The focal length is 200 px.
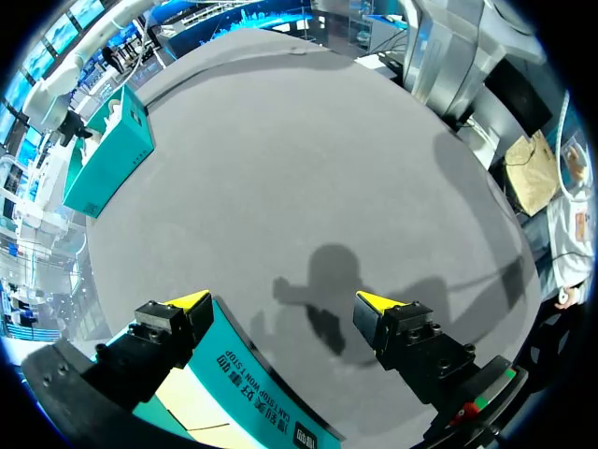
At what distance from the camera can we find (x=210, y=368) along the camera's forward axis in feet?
0.509

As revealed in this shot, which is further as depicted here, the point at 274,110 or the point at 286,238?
the point at 274,110

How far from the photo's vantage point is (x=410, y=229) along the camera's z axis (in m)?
0.278

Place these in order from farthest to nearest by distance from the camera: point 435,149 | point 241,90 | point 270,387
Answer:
point 241,90 > point 435,149 > point 270,387

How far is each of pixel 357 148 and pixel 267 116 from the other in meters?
0.196

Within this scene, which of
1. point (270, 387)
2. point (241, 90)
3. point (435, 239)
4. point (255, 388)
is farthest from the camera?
point (241, 90)

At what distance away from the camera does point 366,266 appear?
27.3 cm

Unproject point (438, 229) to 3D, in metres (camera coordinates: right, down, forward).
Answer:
(0.248, 0.010, 0.271)

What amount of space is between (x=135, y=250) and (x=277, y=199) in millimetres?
332

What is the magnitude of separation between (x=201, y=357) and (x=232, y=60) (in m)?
0.772

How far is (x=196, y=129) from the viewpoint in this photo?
15.34 inches

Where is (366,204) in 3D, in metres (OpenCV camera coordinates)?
(0.117, -0.031, 0.298)

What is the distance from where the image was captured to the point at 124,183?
383mm

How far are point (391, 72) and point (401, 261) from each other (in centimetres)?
95.2

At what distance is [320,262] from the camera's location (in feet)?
0.928

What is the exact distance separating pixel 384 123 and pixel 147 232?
21.26 inches

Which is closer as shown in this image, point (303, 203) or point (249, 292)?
point (249, 292)

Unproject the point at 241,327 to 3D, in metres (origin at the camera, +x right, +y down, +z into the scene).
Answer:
(-0.079, 0.159, 0.267)

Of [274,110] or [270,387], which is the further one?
[274,110]

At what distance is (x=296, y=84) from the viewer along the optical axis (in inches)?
15.47

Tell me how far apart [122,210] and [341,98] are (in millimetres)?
588

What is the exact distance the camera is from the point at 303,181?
32.0 centimetres

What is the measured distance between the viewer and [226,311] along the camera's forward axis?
0.277 m
